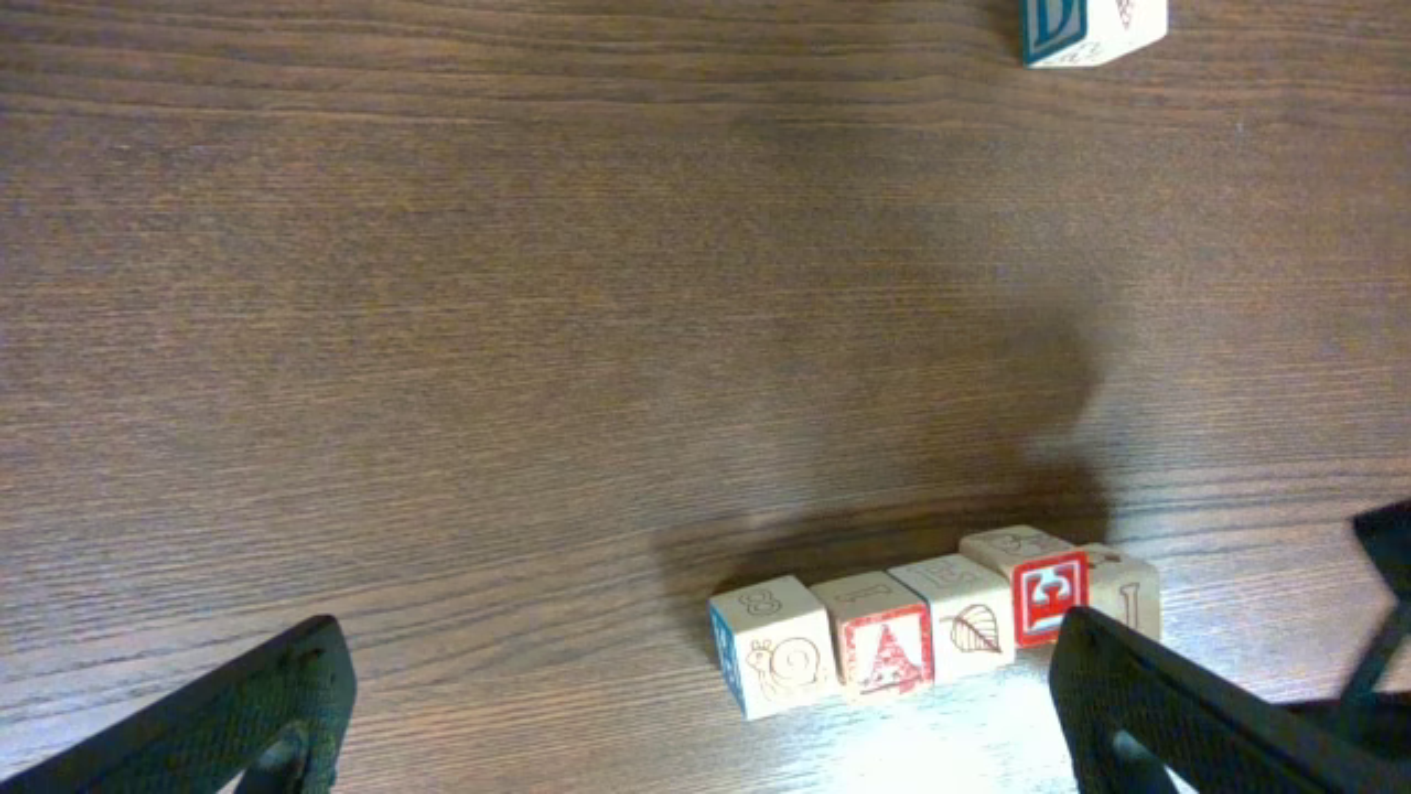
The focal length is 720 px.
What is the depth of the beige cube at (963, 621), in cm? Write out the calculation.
Physical size: about 3.9 cm
Opposite edges: (942, 557), (980, 670)
Size in the image = sqrt((980 - 942)^2 + (670 - 557)^2) = 119 px
Depth = focal length * physical size / size in the image = 720 * 3.9 / 119 = 23.6 cm
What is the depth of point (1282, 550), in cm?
30.5
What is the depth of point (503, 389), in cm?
21.9
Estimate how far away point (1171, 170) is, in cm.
27.0
